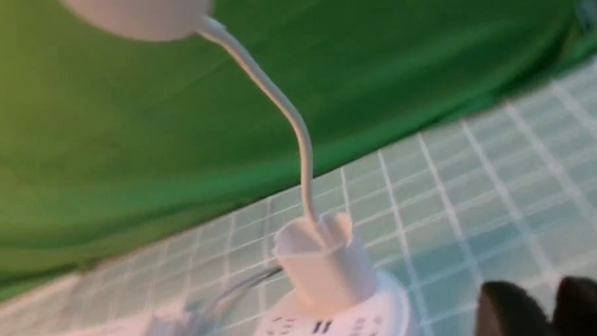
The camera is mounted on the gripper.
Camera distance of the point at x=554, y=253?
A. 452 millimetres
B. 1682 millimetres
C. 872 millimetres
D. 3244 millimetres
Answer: A. 452 millimetres
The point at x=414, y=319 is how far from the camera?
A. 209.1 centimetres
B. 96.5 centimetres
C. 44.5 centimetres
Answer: C. 44.5 centimetres
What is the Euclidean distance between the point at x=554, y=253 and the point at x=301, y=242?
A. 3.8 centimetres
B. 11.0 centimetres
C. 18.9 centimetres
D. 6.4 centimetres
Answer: C. 18.9 centimetres
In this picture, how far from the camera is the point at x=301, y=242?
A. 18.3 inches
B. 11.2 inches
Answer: A. 18.3 inches
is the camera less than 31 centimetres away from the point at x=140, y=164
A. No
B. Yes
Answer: A. No
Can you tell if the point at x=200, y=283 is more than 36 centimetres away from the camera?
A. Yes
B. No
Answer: A. Yes
